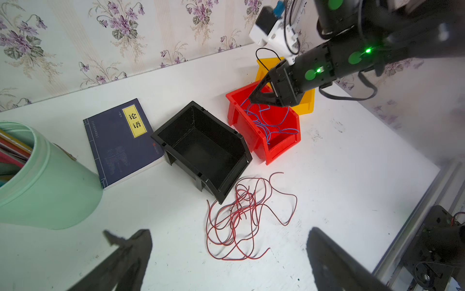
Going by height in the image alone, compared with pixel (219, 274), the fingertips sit higher.
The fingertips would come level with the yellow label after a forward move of 328 millimeters.
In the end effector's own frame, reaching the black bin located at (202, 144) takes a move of 67 millimeters left, 97 millimeters down and 297 millimeters forward.
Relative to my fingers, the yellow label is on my left.
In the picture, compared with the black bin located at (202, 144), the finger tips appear lower.
